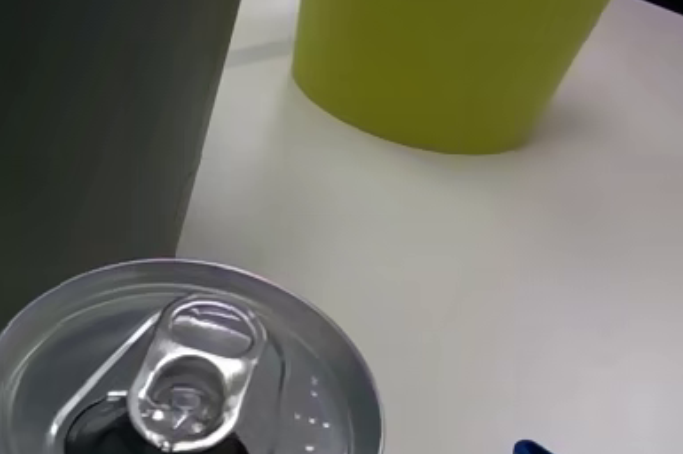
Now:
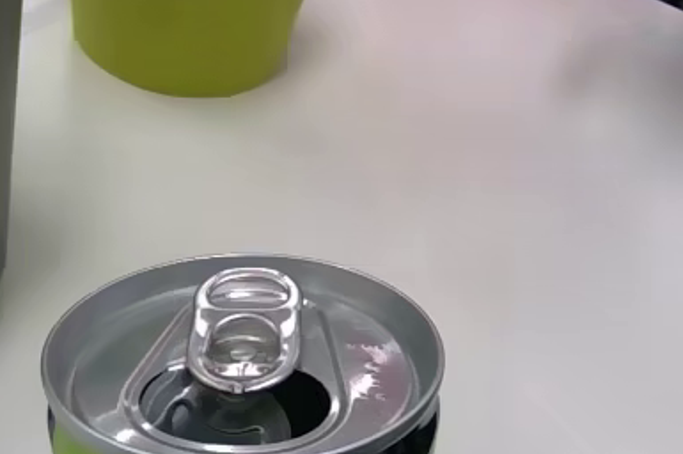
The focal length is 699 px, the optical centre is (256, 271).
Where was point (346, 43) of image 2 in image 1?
[614, 129]
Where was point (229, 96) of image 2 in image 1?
[468, 157]
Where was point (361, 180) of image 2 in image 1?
[647, 276]
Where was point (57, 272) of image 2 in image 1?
hidden
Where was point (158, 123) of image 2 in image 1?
[378, 169]
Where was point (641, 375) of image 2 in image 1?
out of view
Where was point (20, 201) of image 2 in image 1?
[196, 220]
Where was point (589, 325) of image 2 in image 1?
out of view
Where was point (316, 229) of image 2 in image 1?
[588, 325]
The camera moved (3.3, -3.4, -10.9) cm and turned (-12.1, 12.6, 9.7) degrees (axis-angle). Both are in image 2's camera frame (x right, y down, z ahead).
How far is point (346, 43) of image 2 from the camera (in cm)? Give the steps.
Match in image 1: (614, 129)
Lens distortion: small
With the camera's turn undone = (614, 129) rotated by (12.1, -12.6, -9.7) degrees = (416, -62)
Disparity in y = -62 - 43 = -105 px
Pixels from centre = -62 - 271 = -333 px
Depth = (focal length * move down - pixels from centre * move ahead) / disparity = (699 * (-3.4) - (-333) * (-10.9)) / (-105) = (-2376.6 - 3629.7) / (-105) = -6006.3 / (-105) = 57.2 cm
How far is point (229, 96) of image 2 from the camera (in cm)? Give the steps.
Match in image 1: (468, 157)
Lens distortion: small
With the camera's turn undone = (468, 157) rotated by (12.1, -12.6, -9.7) degrees = (281, -17)
Disparity in y = -17 - 96 = -113 px
Pixels from centre = -17 - 271 = -288 px
Depth = (focal length * move down - pixels from centre * move ahead) / disparity = (699 * (-3.4) - (-288) * (-10.9)) / (-113) = (-2376.6 - 3139.2) / (-113) = -5515.8 / (-113) = 48.8 cm
